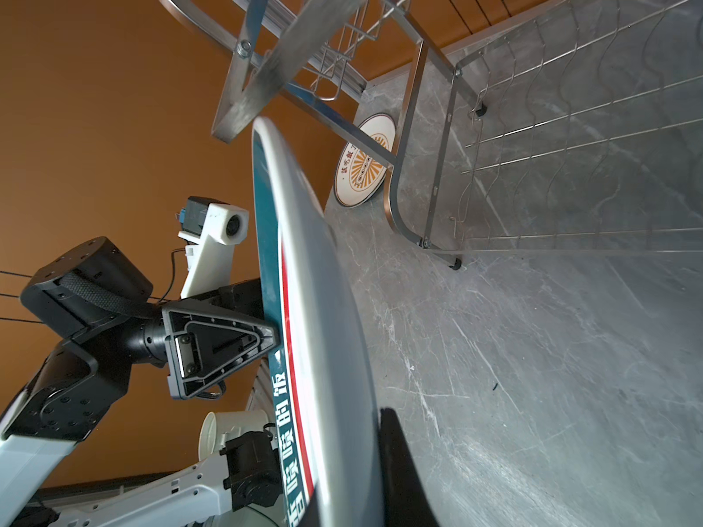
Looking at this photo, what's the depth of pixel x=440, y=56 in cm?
36.5 centimetres

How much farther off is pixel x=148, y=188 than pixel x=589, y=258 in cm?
32.5 centimetres

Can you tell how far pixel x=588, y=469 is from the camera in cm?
25.4 centimetres

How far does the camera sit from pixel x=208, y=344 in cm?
22.9 centimetres

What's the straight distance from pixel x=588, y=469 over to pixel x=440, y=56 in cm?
44.2 centimetres

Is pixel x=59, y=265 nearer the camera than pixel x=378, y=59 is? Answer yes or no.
yes

